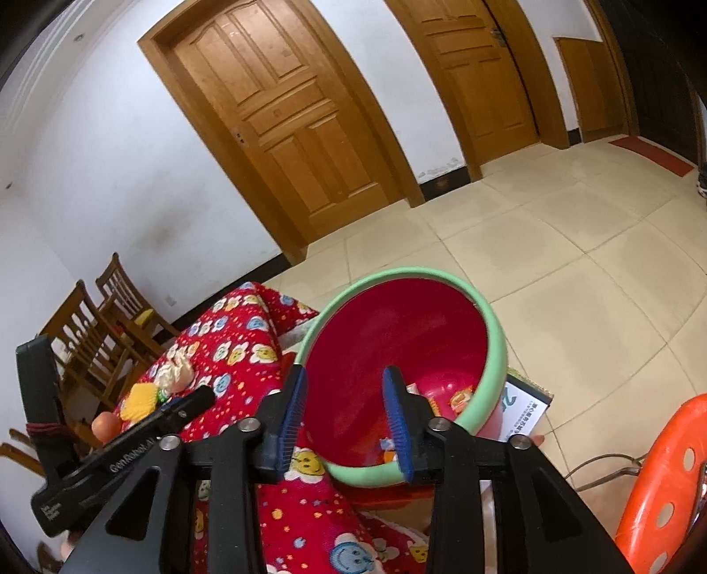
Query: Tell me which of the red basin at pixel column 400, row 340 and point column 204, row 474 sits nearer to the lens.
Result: point column 204, row 474
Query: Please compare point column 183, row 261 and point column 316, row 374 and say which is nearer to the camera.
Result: point column 316, row 374
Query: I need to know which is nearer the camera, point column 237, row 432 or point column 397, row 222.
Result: point column 237, row 432
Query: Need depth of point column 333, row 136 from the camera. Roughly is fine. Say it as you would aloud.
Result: fifty-nine inches
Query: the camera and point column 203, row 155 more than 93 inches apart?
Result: no
